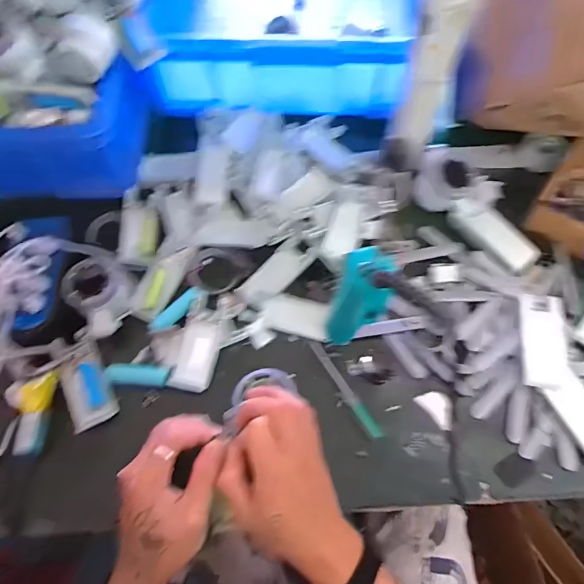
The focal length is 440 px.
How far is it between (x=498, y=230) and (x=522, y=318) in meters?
0.121

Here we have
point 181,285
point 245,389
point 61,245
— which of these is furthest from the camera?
point 181,285

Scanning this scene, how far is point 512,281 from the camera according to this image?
1.677ft

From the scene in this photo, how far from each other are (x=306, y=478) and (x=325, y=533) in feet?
0.174

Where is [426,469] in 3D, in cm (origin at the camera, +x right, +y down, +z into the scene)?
(13.2, 17.5, 43.4)

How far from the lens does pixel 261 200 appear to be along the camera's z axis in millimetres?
560

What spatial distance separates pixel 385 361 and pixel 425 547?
0.912 feet

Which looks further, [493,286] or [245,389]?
[493,286]

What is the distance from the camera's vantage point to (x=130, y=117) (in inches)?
23.15

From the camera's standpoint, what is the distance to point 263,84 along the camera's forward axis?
59.8 cm

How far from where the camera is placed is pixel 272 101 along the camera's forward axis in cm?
61.7

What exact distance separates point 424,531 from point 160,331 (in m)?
0.426

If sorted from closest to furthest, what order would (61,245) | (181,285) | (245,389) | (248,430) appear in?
(248,430)
(245,389)
(61,245)
(181,285)

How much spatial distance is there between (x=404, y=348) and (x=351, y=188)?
0.216 metres

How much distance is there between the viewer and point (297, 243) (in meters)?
0.540

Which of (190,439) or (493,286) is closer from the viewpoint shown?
(190,439)

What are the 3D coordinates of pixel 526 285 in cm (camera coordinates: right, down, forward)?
(27.1, -0.8, 51.0)

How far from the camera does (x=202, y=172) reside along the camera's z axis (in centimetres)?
56.3

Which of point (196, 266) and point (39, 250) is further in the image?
point (196, 266)

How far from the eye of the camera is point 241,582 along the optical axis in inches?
21.74

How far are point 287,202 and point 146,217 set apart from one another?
0.177m

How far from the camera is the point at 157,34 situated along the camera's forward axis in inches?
21.28

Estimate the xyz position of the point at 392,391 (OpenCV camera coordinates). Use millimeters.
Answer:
(107, 106, 469)
